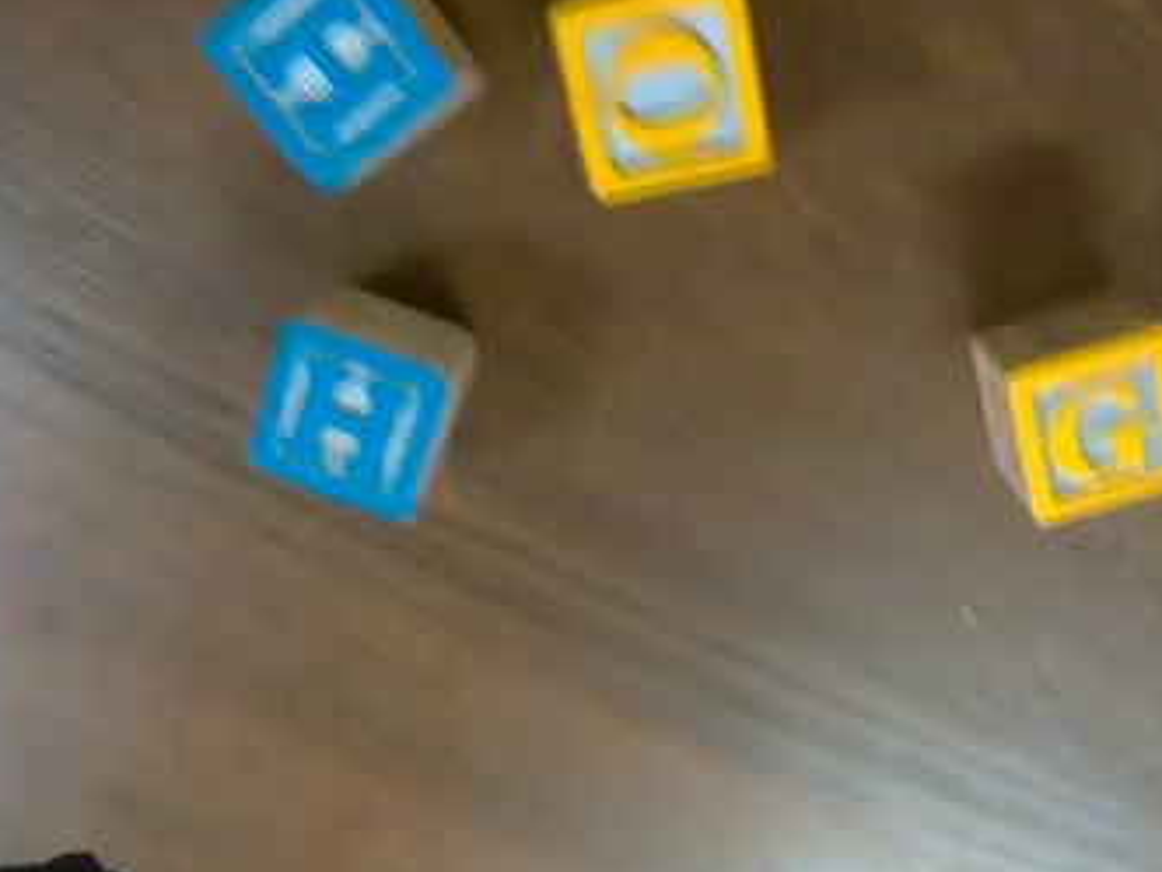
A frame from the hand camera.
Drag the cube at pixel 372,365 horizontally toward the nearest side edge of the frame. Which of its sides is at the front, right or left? left
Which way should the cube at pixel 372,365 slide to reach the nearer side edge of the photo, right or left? left
